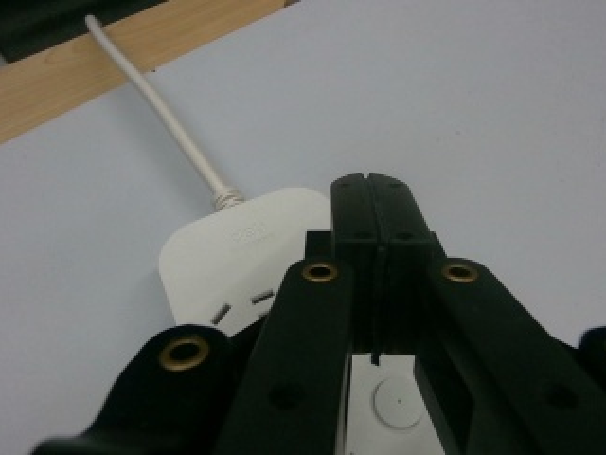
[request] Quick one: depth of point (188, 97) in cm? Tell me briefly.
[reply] The picture puts point (188, 97) at a depth of 24.9 cm.
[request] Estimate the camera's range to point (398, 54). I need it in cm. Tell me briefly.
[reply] Point (398, 54) is at a depth of 27.1 cm.
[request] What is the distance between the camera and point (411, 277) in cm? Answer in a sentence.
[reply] Relative to the camera, point (411, 277) sits at a depth of 8.2 cm.
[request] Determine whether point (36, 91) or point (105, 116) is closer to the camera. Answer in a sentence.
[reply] Of point (36, 91) and point (105, 116), the one in front from the camera's view is point (105, 116).
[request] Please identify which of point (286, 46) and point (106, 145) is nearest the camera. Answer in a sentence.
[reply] Between point (286, 46) and point (106, 145), the lens is nearest to point (106, 145).
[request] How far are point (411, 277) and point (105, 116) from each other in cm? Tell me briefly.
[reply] Going straight from point (411, 277) to point (105, 116) covers 21.8 cm.
